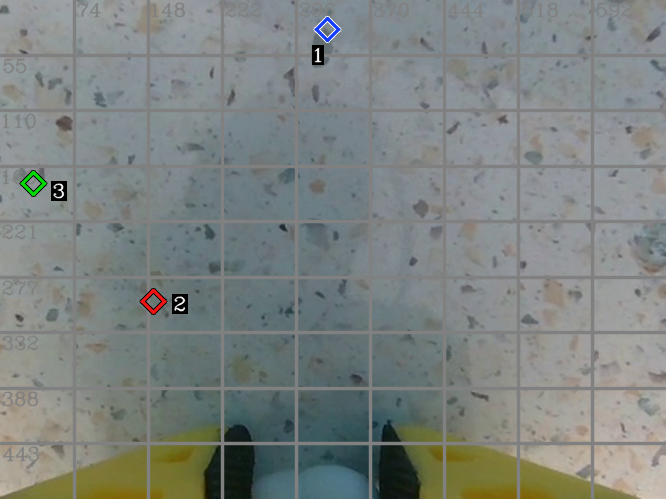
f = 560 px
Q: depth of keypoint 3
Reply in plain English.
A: By my estimate, keypoint 3 is 8.4 centimetres from the camera.
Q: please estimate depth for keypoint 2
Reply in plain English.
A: Looking through the camera, keypoint 2 is about 8.8 centimetres away.
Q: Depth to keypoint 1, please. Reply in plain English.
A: From where the picture was taken, keypoint 1 is about 8.6 centimetres away.
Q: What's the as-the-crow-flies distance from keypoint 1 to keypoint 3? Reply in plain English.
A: distance from keypoint 1 to keypoint 3 is roughly 5.1 centimetres
